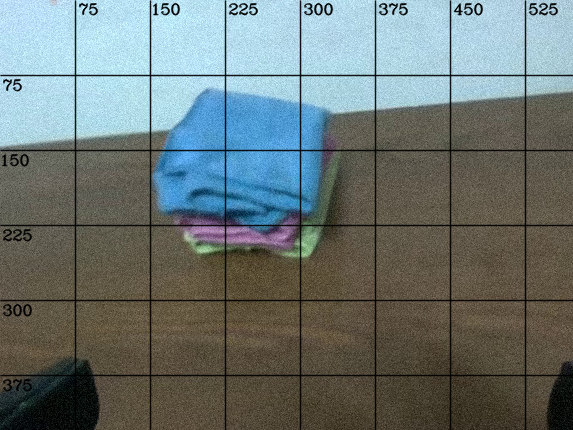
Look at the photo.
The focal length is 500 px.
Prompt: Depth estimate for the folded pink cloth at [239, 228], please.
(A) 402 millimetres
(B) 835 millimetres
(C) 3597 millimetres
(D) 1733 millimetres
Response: A

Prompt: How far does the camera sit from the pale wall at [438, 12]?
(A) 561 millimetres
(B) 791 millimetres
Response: A

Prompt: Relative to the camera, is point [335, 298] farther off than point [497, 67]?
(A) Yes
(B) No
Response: B

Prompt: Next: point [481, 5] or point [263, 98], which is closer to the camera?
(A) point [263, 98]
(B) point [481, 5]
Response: A

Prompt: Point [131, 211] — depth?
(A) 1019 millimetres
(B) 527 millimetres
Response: B

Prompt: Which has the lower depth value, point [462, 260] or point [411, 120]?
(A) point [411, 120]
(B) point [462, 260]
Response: B

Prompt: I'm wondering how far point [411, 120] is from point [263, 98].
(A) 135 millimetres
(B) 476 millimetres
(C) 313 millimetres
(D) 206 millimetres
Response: D

